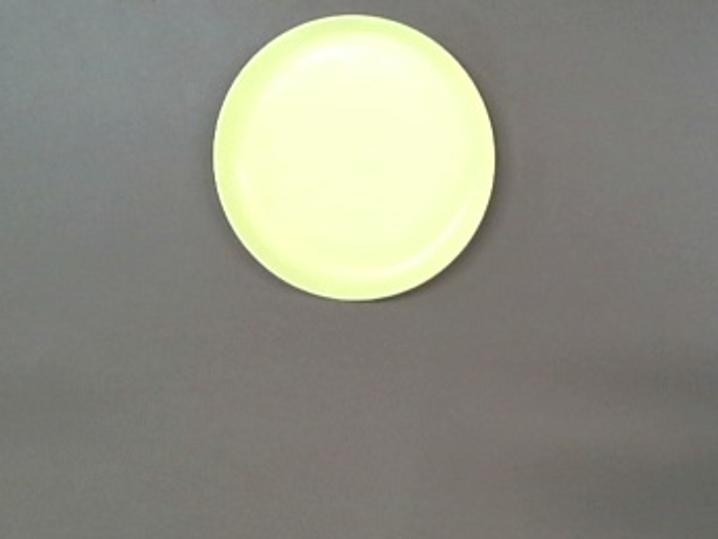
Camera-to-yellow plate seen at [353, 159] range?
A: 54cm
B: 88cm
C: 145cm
A: 54cm
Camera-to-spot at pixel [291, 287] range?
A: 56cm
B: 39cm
A: 56cm
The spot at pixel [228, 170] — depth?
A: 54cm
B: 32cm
A: 54cm
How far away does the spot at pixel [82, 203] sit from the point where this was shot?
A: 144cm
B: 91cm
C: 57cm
C: 57cm
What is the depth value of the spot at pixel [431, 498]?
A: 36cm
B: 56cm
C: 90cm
B: 56cm
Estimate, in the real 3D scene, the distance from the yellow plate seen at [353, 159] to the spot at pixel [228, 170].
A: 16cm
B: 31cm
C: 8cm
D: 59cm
C: 8cm
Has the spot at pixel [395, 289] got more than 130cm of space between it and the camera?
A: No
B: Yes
A: No
